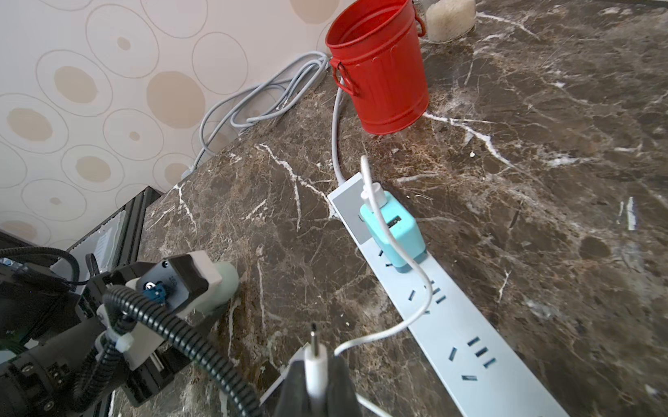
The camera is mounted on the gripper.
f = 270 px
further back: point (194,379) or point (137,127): point (137,127)
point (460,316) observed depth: 0.179 m
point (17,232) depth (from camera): 0.553 m
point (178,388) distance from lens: 0.273 m
